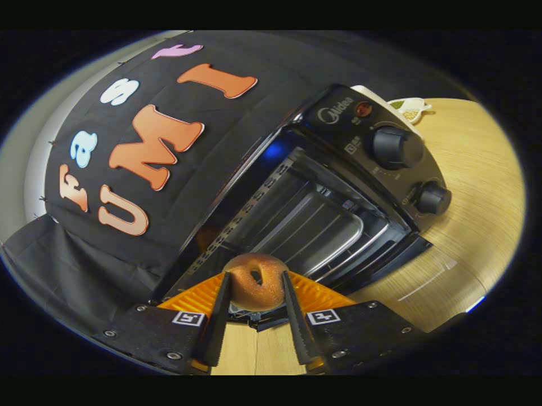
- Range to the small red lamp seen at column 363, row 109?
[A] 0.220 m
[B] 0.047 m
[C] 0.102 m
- C
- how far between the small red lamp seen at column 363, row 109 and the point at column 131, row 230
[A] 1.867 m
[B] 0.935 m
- B
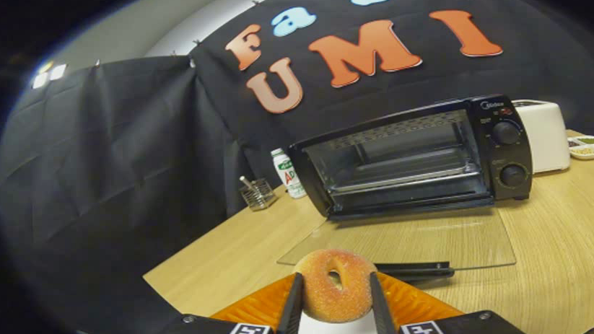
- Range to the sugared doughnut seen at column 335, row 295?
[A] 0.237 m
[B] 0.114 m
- B
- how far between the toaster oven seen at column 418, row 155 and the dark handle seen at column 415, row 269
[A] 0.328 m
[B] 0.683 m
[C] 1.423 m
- A
